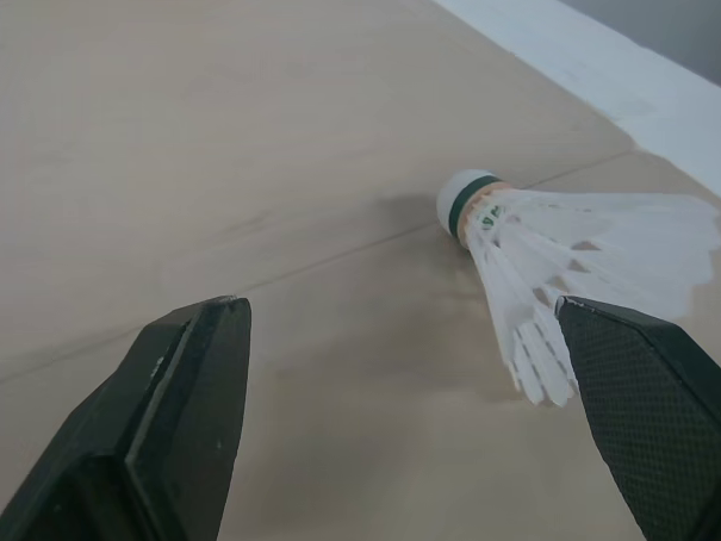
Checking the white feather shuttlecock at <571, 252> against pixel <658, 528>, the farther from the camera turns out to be the white feather shuttlecock at <571, 252>.
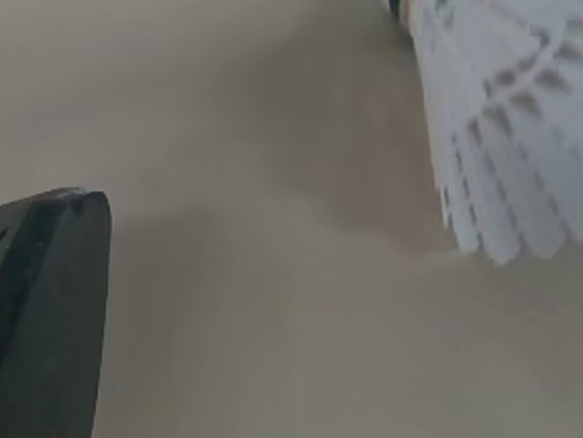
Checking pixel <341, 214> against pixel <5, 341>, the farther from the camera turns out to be pixel <341, 214>.
